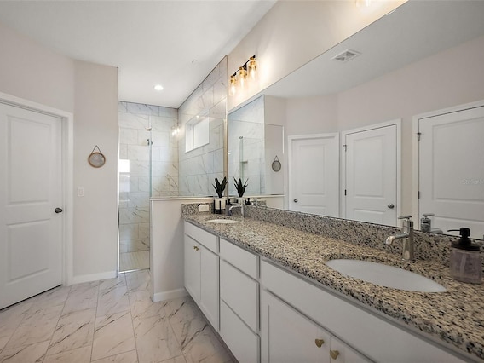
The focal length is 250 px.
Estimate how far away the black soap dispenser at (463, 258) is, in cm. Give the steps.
Edges: (463, 226), (466, 282)
Real span ≈ 18.2 cm
Apparent span = √((466 − 463)² + (282 − 226)²) = 56 px
Depth = focal length × real span / apparent span = 250 × 18.2 / 56 = 81.2 cm
